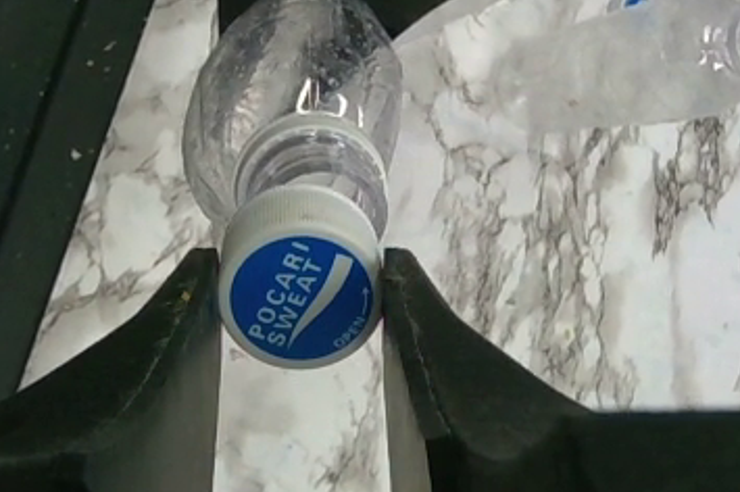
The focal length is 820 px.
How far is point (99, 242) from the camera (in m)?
0.45
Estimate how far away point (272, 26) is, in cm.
19.5
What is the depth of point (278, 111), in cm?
18.1
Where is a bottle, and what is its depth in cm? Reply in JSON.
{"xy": [299, 90], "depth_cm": 18.3}
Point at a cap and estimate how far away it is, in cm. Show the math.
Pixel: (299, 284)
Edge pixels: (300, 186), (300, 365)
Apparent size = 365 - 186 = 179 px
Real size ≈ 3.1 cm
Depth = focal length × real size / apparent size = 820 × 3.1 / 179 = 14.2 cm
